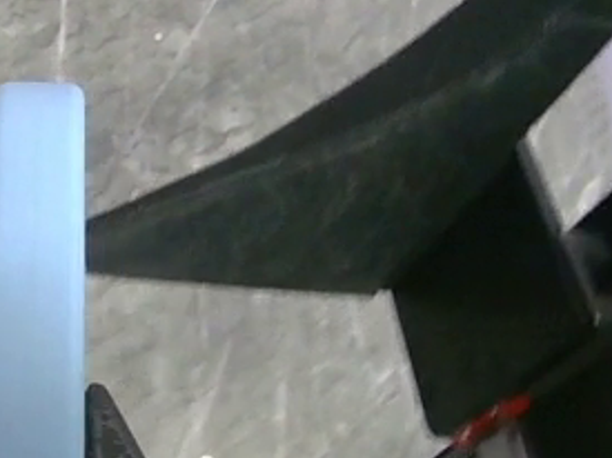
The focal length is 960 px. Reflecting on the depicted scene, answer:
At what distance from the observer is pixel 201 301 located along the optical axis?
409 millimetres

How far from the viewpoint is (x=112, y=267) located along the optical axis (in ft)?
0.65

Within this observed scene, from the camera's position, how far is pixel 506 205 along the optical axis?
0.666 feet

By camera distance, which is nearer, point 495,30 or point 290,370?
point 495,30

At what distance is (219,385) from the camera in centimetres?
41.5

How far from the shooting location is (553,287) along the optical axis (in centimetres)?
19.0

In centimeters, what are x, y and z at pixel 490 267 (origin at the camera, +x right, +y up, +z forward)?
(3.5, -0.8, 20.4)

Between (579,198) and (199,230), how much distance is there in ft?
1.70

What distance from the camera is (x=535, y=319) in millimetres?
193

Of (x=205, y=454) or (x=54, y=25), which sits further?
(x=205, y=454)

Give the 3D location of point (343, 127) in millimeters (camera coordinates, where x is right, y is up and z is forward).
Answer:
(6, 19, 187)

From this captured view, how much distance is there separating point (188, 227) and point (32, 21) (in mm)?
192

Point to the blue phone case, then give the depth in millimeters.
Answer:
[27, 236], 100 millimeters

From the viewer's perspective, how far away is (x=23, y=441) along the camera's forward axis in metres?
0.09

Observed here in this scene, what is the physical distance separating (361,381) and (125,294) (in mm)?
157

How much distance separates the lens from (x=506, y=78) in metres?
0.18

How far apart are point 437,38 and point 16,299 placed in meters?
0.12

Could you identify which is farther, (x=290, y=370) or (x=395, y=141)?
(x=290, y=370)
